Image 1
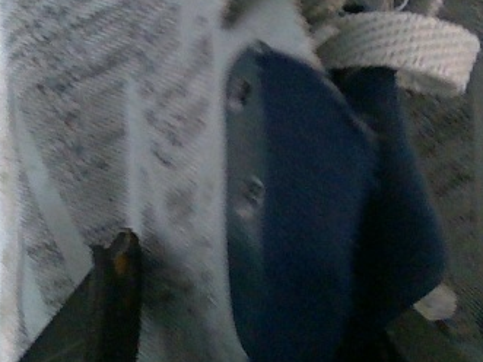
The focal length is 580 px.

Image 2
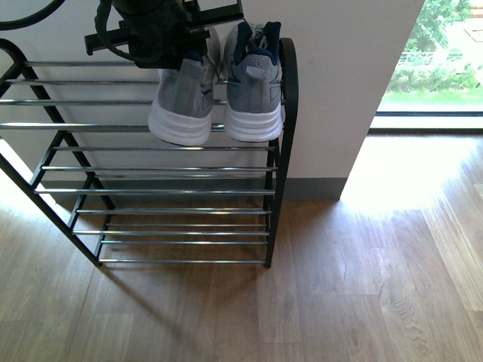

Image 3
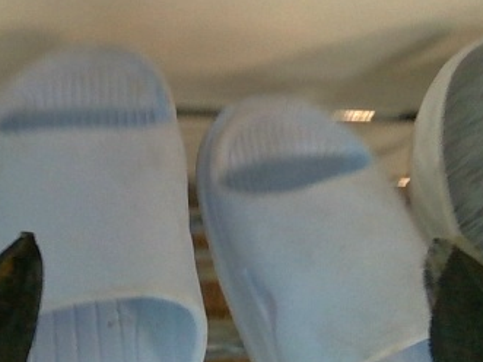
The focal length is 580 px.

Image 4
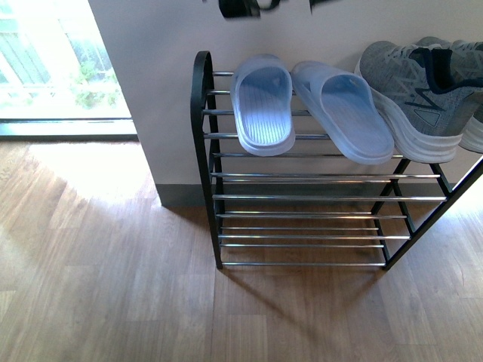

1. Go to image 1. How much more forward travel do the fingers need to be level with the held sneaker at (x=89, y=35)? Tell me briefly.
Estimated 25 millimetres.
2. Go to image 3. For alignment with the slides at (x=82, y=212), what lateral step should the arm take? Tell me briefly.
Best guess: 42 millimetres left.
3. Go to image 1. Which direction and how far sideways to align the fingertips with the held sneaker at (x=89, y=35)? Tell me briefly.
Roughly 25 millimetres left.
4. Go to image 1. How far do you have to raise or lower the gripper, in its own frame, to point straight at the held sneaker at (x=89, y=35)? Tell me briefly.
Approximately 31 millimetres up.
